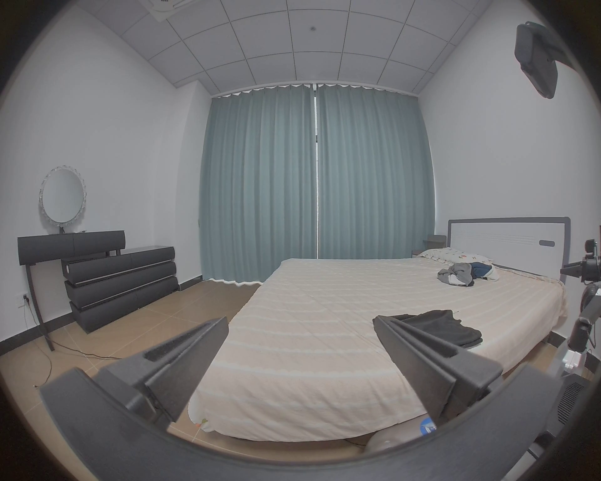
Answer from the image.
**What distance is the surface at (264, 245) from the camera at? Roughly is fine.**
The surface at (264, 245) sits about 207 centimetres away.

**How much distance lies between the surface at (393, 219) and the surface at (346, 356), point to point? Roughly is fine.**
Roughly 201 centimetres in a straight line.

**The surface at (407, 302) closer than 50 centimetres to the lens?**
no

**is the surface at (431, 274) behind the surface at (346, 356) depth-wise**
yes

**Camera distance of the surface at (393, 219)? Roughly is fine.**
Its depth is about 193 centimetres.

